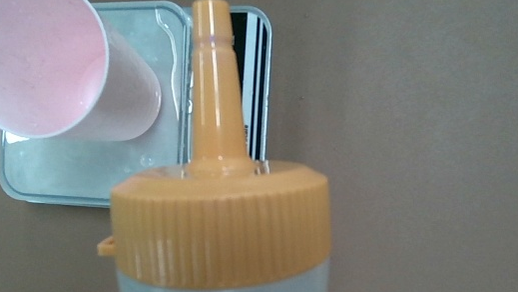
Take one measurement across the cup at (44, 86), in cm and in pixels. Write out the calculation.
True size ≈ 7.3 cm
Edge pixels: (1, 128), (107, 25)
Apparent size = √((107 − 1)² + (128 − 25)²) = 148 px
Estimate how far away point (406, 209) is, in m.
0.273
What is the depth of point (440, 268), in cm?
27.0
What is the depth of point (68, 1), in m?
0.187
